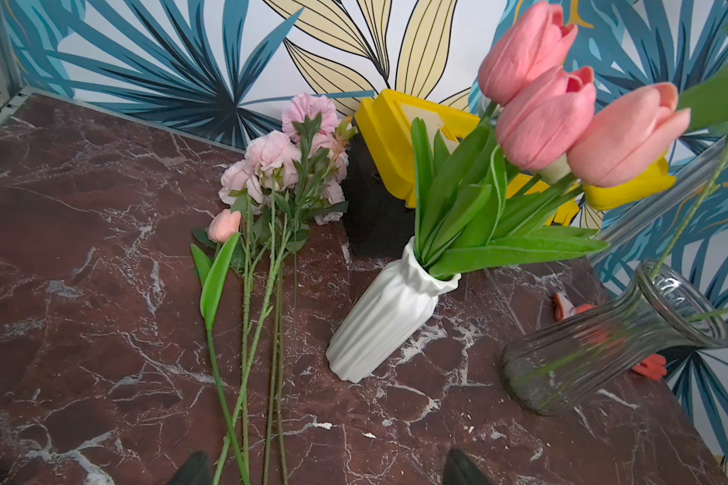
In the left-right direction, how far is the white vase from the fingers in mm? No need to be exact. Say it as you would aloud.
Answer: sixty-two millimetres right
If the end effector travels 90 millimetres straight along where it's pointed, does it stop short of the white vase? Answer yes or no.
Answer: yes
